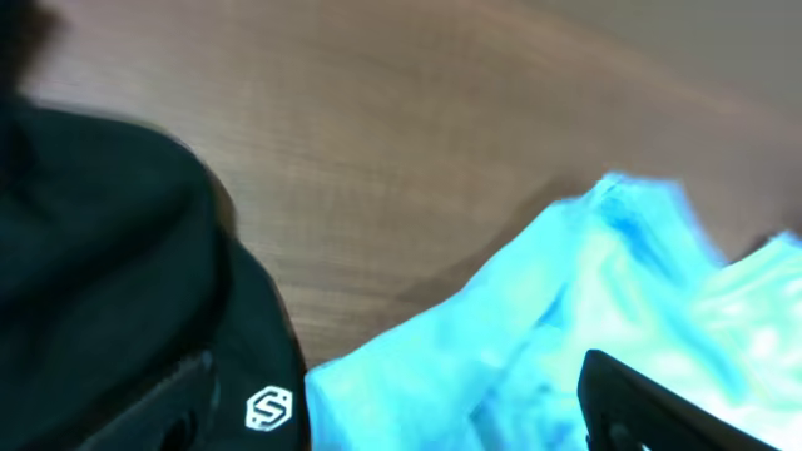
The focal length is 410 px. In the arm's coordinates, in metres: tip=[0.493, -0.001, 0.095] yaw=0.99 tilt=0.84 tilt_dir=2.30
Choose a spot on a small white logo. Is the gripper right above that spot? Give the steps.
Small white logo: at (268, 414)
Spot straight below the gripper: (341, 371)
Error right in the image ~ -0.029 m
Error up in the image ~ -0.016 m
Image right, in the arm's axes = (cos(yaw), sin(yaw)) = (cos(0.99), sin(0.99)) = (0.549, 0.836)
Image up, in the arm's axes = (-sin(yaw), cos(yaw)) = (-0.836, 0.549)
Move = error right * image right + error up * image up = -0.029 * (0.549, 0.836) + (-0.016) * (-0.836, 0.549) = (-0.003, -0.033) m
New position = tip + move = (0.493, -0.001) + (-0.003, -0.033) = (0.490, -0.034) m
Length of the move = sqrt((-0.003)**2 + (-0.033)**2) = 0.033 m
Lined up (within 0.02 m)? 0.033 >= 0.02, so no
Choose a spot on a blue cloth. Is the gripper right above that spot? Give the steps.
Blue cloth: at (610, 281)
Spot straight below the gripper: (341, 371)
Error right in the image ~ 0.163 m
Error up in the image ~ 0.053 m
Image right, in the arm's axes = (cos(yaw), sin(yaw)) = (cos(0.99), sin(0.99)) = (0.549, 0.836)
Image up, in the arm's axes = (-sin(yaw), cos(yaw)) = (-0.836, 0.549)
Move = error right * image right + error up * image up = 0.163 * (0.549, 0.836) + 0.053 * (-0.836, 0.549) = (0.045, 0.165) m
New position = tip + move = (0.493, -0.001) + (0.045, 0.165) = (0.538, 0.164) m
Length of the move = sqrt(0.045**2 + 0.165**2) = 0.171 m
Lined up (within 0.02 m)? 0.171 >= 0.02, so no
